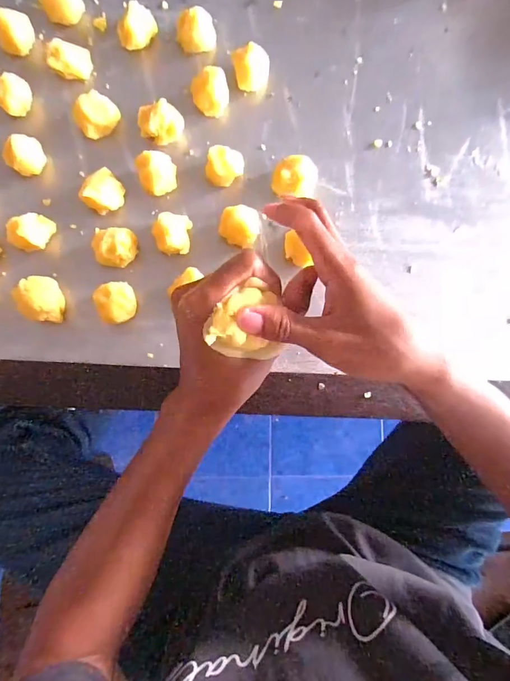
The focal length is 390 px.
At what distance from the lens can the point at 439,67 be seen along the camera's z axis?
0.373 metres

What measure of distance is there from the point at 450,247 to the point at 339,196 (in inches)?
4.32

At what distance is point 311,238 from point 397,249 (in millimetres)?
156

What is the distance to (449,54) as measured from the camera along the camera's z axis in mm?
375

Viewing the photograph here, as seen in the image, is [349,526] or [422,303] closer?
[422,303]

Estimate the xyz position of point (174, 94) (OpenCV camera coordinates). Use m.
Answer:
(-0.074, -0.225, 0.357)

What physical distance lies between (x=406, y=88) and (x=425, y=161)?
0.242 ft

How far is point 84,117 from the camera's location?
328 mm

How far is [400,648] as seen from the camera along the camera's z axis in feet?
0.800

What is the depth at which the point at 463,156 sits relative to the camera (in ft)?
1.185

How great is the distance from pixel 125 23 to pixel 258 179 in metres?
0.173

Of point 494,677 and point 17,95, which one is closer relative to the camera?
point 494,677

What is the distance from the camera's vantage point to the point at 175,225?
31.8 centimetres

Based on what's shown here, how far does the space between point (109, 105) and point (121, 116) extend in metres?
0.013

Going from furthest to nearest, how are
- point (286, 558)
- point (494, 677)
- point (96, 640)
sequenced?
point (286, 558)
point (96, 640)
point (494, 677)

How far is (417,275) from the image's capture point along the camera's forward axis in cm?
34.4

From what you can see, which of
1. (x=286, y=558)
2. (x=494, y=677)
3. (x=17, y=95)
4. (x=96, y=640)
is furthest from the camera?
(x=286, y=558)

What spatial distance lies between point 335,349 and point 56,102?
0.343m

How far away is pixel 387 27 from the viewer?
37.4cm

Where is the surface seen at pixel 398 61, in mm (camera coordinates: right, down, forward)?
(136, -264, 370)

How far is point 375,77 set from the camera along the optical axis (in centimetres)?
36.7

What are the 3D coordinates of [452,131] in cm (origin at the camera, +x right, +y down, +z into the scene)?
(18.5, -19.5, 36.4)

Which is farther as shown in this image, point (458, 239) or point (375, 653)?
point (458, 239)
